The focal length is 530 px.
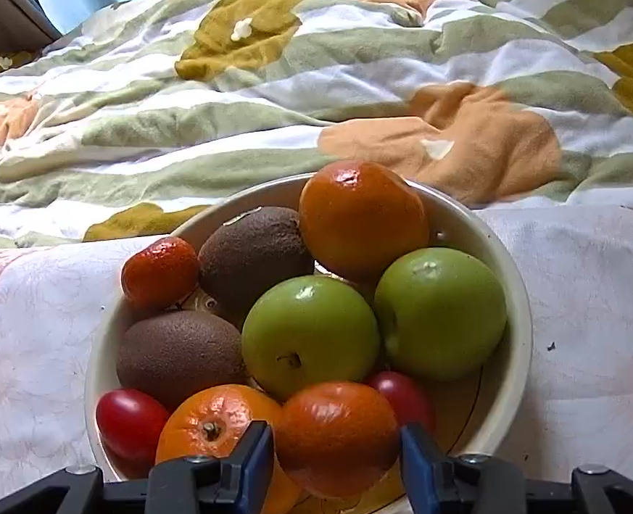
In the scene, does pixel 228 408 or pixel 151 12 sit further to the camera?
pixel 151 12

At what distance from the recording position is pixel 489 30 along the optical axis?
696 millimetres

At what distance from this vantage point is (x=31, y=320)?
0.329m

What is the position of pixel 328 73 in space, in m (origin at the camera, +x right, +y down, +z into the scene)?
(0.017, -0.262, 0.740)

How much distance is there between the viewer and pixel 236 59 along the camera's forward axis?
2.845 feet

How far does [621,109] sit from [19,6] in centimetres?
156.9

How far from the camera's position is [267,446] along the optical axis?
125mm

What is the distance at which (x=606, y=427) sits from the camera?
0.640 feet

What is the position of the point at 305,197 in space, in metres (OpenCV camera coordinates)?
(-0.005, -0.028, 0.250)

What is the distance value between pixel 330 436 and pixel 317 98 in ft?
2.175

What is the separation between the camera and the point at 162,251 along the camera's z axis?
0.256m

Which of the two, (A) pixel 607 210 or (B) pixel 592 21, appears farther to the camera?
(B) pixel 592 21

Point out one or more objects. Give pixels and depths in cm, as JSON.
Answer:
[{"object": "cream bowl", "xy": [512, 325], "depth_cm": 20.4}]

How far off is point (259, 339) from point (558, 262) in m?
0.157

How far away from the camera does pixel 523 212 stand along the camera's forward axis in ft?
0.965

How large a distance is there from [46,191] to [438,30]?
668 mm

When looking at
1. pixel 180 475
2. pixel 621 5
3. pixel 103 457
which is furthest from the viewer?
pixel 621 5

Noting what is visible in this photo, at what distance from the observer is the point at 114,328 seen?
10.12 inches
